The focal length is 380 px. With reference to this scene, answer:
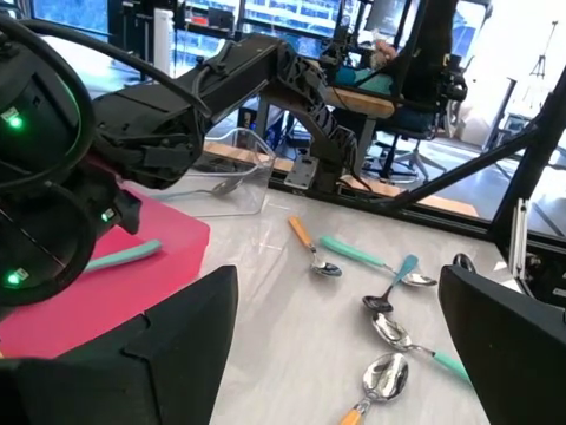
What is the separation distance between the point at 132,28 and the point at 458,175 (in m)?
3.855

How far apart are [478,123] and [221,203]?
4.268 meters

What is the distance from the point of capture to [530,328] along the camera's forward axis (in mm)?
67

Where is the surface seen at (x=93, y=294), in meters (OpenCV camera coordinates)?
(-0.212, 0.092, 0.438)

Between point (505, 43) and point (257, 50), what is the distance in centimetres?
449.6

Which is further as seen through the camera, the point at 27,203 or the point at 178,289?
the point at 178,289

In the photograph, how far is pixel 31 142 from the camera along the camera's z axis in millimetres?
189

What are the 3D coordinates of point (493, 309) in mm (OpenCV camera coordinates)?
(45, 21, 78)

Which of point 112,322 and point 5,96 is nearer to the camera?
point 5,96

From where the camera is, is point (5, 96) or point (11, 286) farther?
point (11, 286)

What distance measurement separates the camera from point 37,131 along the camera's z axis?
0.189 m

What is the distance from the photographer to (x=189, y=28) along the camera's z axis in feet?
11.903

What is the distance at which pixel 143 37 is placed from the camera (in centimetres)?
373.2

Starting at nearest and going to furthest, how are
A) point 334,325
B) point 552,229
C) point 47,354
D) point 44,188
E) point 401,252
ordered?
point 44,188 → point 47,354 → point 334,325 → point 401,252 → point 552,229

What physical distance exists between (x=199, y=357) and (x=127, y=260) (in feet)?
1.468

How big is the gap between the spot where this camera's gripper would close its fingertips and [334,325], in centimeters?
37.7

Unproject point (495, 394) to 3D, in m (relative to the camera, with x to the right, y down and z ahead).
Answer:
(0.046, 0.039, 0.078)

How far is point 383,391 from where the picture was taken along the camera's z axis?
14.82 inches

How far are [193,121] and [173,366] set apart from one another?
244 mm

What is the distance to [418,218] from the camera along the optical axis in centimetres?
74.4

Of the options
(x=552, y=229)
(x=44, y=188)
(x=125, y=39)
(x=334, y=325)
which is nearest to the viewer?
(x=44, y=188)

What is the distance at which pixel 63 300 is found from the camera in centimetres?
42.4

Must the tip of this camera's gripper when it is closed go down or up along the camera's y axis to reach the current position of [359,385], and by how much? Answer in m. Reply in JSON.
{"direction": "down", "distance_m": 0.160}

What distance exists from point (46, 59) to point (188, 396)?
0.586ft

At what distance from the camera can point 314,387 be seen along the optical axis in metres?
0.381

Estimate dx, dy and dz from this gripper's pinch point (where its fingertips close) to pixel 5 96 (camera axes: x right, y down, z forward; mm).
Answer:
(-138, -71, 65)

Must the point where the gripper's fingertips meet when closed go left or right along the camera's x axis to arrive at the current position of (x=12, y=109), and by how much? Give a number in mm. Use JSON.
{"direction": "left", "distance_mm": 138}
